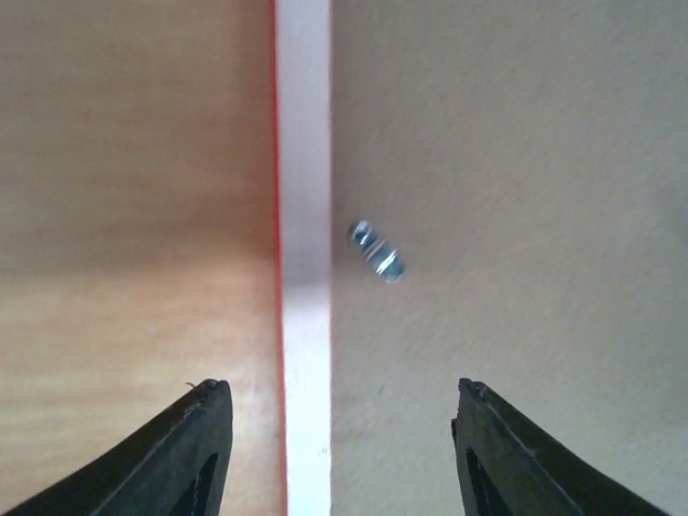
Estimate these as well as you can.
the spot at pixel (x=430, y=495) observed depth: 17.2 centimeters.
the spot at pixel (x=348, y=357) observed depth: 15.5 centimeters.
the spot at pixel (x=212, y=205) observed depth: 13.6 centimeters.
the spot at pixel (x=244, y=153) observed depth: 13.5 centimeters.
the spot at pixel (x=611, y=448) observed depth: 19.5 centimeters.
